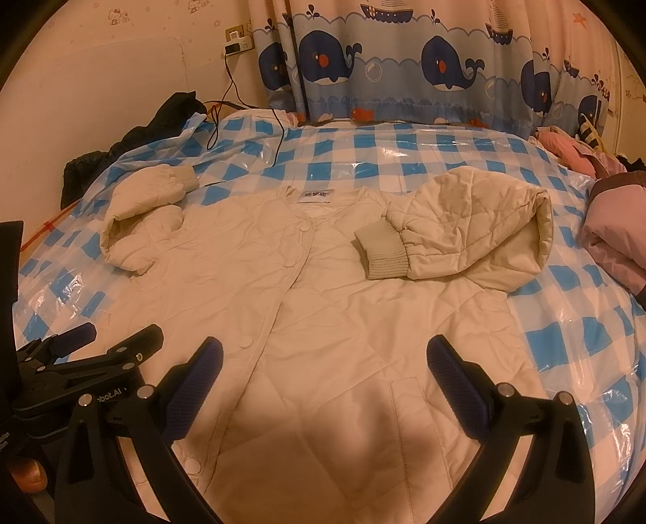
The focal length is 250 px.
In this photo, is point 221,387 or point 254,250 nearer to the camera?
point 221,387

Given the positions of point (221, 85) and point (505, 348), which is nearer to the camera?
point (505, 348)

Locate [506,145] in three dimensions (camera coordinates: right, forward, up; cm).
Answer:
(51.2, 49.7, 35.4)

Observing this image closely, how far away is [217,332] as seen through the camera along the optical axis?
0.812ft

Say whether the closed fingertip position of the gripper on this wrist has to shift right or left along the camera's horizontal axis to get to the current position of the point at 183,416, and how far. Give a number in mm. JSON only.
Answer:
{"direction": "left", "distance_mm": 51}

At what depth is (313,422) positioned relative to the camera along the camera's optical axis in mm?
175

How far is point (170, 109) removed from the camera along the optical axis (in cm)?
48.7

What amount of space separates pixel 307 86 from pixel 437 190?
722mm

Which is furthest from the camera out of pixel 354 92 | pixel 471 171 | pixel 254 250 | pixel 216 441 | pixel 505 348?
pixel 354 92

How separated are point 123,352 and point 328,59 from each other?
1003 millimetres

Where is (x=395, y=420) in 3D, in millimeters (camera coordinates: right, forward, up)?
(57, 168, -121)

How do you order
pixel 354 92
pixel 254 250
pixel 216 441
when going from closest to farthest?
pixel 216 441 → pixel 254 250 → pixel 354 92

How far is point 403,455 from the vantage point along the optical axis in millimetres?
146

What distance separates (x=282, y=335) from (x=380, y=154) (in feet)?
1.670

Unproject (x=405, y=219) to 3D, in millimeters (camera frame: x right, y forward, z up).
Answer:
(108, 317, 69)

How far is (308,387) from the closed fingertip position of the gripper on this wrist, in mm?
99

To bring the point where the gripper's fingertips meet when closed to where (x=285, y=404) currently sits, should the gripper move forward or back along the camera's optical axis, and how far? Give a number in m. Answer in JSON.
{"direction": "forward", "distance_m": 0.060}

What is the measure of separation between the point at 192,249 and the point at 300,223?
0.189m

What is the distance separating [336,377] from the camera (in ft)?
0.679

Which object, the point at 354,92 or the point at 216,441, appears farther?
the point at 354,92

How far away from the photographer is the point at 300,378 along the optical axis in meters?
0.207

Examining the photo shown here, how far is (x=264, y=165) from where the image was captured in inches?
24.22

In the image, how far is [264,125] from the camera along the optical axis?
63.6cm

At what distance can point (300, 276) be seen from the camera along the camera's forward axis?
0.316 meters

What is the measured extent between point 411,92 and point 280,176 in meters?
0.618

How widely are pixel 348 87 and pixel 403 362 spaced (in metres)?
0.933

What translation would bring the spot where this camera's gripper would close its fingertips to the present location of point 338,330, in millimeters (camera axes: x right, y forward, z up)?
(13, 120, -25)
